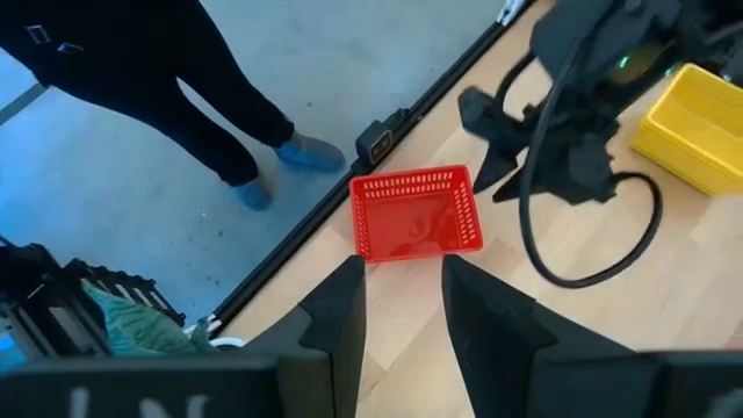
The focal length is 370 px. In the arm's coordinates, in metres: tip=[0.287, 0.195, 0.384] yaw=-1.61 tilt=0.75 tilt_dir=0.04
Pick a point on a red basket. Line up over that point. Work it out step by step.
Red basket: pixel (413, 207)
Going straight down, the gripper lands at: (401, 339)
Offset right in the picture ≈ 0.023 m
Offset up in the picture ≈ 0.177 m
Picture right, in the arm's axes = (cos(yaw), sin(yaw)) = (cos(-1.61), sin(-1.61)) = (-0.039, -0.999)
Picture up, in the arm's axes = (-sin(yaw), cos(yaw)) = (0.999, -0.039)
Move = offset right × picture right + offset up × picture up = 0.023 × (-0.039, -0.999) + 0.177 × (0.999, -0.039) = (0.176, -0.030) m
Target = tip + move = (0.287, 0.195) + (0.176, -0.030) = (0.463, 0.165) m
Distance to move = √(0.176² + (-0.030)²) = 0.179 m
Lined up before moving (within 0.02 m)? 0.179 ≥ 0.02, so no
